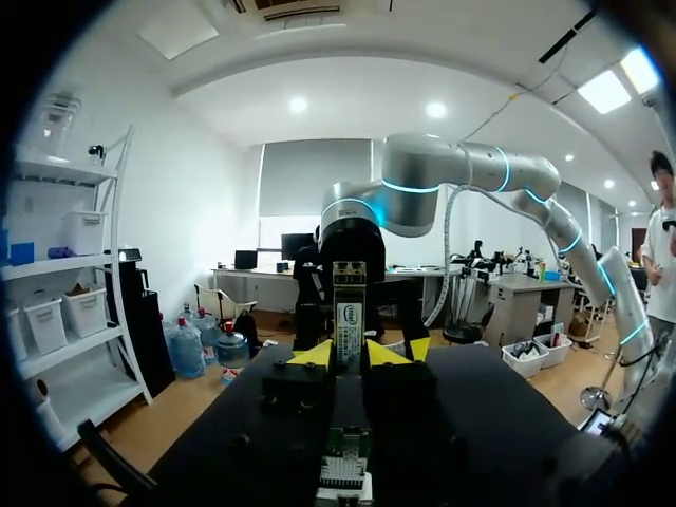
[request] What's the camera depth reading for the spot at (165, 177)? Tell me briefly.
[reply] 147cm or so.
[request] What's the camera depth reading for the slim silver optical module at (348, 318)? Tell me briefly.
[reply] 10cm or so.
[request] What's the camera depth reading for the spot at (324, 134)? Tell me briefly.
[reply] 271cm or so.
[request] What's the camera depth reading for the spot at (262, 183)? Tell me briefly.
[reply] 296cm or so.
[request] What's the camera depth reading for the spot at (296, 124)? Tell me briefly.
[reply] 238cm or so.
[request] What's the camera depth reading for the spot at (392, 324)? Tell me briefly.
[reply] 279cm or so.
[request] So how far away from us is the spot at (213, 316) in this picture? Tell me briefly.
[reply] Maybe 174cm.
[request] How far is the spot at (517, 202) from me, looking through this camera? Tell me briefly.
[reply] 42cm, roughly.
